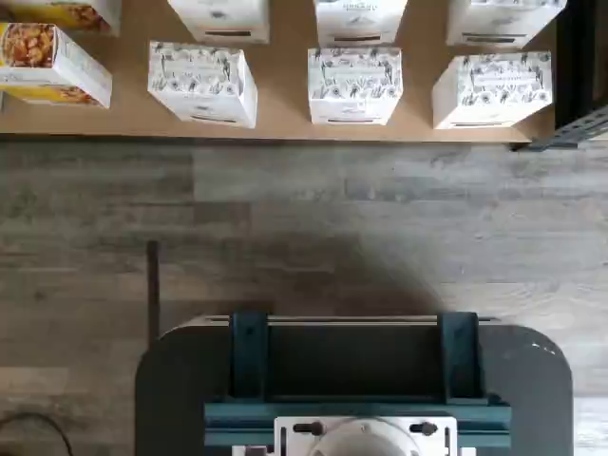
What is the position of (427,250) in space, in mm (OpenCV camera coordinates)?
(199, 21, 992)

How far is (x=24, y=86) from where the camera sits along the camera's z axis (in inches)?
32.15

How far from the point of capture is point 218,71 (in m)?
0.74

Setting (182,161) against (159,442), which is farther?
(182,161)

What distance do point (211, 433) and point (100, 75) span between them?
0.57m

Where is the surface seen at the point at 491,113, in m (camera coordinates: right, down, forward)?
(0.251, -0.174, 0.804)

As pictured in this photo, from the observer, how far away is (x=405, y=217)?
3.260 ft

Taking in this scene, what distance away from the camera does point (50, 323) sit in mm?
1015

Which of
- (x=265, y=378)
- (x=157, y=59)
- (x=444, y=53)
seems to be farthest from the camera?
(x=444, y=53)

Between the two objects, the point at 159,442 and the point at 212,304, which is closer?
the point at 159,442

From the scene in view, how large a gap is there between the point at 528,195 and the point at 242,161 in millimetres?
498

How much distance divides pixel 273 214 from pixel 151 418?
0.43 m

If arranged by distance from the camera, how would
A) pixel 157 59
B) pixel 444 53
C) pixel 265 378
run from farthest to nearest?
pixel 444 53 → pixel 157 59 → pixel 265 378

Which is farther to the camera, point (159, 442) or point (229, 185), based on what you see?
point (229, 185)

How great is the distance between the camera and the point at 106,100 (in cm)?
91.7

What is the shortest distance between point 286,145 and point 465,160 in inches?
12.23

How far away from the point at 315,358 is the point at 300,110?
17.05 inches

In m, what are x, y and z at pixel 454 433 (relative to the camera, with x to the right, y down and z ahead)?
(0.146, 0.200, 0.591)

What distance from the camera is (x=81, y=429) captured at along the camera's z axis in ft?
3.33

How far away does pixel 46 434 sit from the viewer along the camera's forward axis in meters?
1.02

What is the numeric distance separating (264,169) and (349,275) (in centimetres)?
23.8

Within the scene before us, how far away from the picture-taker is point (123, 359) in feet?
3.32

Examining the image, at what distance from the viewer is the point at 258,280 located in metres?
1.00
